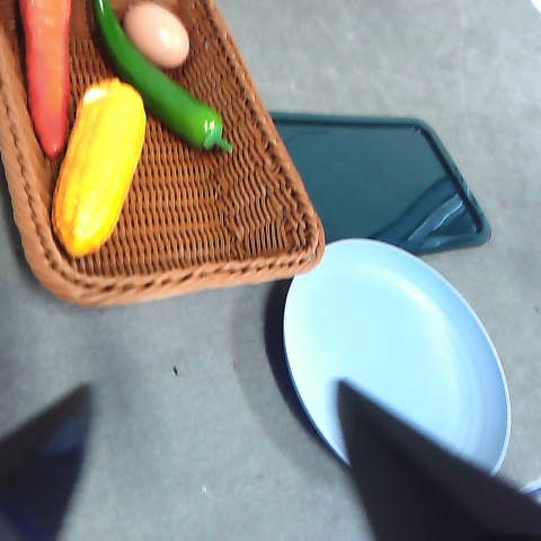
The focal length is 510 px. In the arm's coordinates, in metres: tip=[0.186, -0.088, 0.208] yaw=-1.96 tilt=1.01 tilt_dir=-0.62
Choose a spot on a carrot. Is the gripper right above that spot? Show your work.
Carrot: pixel (47, 68)
Spot straight below the gripper: (90, 526)
Error right in the picture ≈ -0.077 m
Error up in the picture ≈ 0.269 m
Picture right, in the arm's axes = (cos(yaw), sin(yaw)) = (cos(-1.96), sin(-1.96)) = (-0.379, -0.925)
Picture up, in the arm's axes = (-sin(yaw), cos(yaw)) = (0.925, -0.379)
Move = error right × picture right + error up × picture up = -0.077 × (-0.379, -0.925) + 0.269 × (0.925, -0.379) = (0.278, -0.031) m
Goal = tip + move = (0.186, -0.088) + (0.278, -0.031) = (0.464, -0.119) m
Length of the move = √(0.278² + (-0.031)²) = 0.280 m
Lined up (within 0.02 m)? 0.280 ≥ 0.02, so no
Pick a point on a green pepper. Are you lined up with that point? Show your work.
Green pepper: pixel (159, 89)
Spot straight below the gripper: (90, 526)
Error right in the picture ≈ 0.002 m
Error up in the picture ≈ 0.299 m
Picture right, in the arm's axes = (cos(yaw), sin(yaw)) = (cos(-1.96), sin(-1.96)) = (-0.379, -0.925)
Picture up, in the arm's axes = (-sin(yaw), cos(yaw)) = (0.925, -0.379)
Move = error right × picture right + error up × picture up = 0.002 × (-0.379, -0.925) + 0.299 × (0.925, -0.379) = (0.276, -0.115) m
Goal = tip + move = (0.186, -0.088) + (0.276, -0.115) = (0.462, -0.203) m
Length of the move = √(0.276² + (-0.115)²) = 0.299 m
Lined up (within 0.02 m)? 0.299 ≥ 0.02, so no
